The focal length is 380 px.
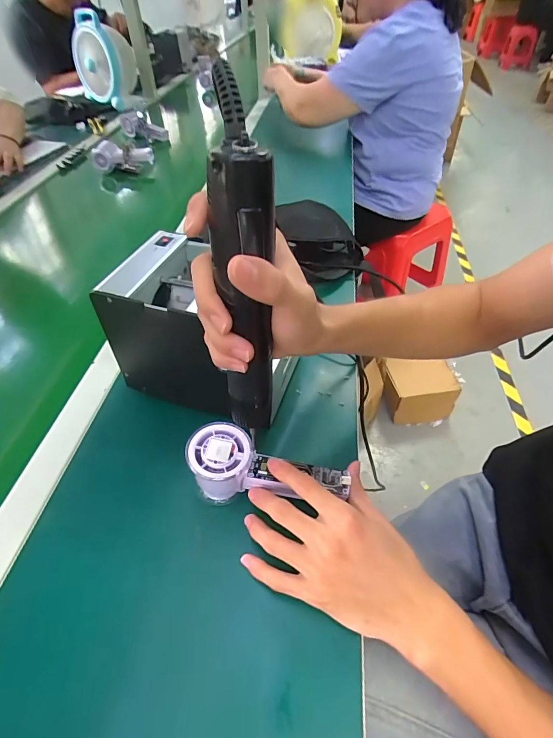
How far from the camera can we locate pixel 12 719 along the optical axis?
0.886ft

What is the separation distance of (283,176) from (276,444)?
970mm

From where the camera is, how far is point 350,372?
0.47 metres

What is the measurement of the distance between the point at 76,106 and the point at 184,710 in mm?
1853

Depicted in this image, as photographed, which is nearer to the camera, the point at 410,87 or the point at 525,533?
the point at 525,533

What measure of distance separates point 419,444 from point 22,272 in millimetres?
1600

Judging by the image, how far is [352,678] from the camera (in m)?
0.34

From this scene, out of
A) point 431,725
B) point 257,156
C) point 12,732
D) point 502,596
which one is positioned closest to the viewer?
point 257,156

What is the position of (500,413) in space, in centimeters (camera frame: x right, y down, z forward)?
(78.4, 15.6, 133.7)

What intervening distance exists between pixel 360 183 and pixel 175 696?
1.30 meters

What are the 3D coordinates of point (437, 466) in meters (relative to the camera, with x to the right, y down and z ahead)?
(0.515, 0.311, 1.222)

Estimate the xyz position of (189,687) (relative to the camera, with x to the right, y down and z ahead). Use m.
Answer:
(-0.071, 0.257, 0.309)

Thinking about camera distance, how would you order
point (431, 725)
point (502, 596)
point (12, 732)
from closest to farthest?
point (12, 732) < point (431, 725) < point (502, 596)

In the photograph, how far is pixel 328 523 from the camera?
29.4 centimetres

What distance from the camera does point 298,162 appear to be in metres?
1.12

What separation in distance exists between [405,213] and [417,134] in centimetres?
21.9

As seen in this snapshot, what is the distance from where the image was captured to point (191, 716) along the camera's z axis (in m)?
0.30

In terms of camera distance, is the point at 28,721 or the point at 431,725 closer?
the point at 28,721

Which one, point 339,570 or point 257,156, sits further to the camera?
point 339,570

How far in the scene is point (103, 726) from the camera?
279mm

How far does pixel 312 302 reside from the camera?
0.24 m

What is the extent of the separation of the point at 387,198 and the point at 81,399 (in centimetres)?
112.9

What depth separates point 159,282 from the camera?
0.40 m
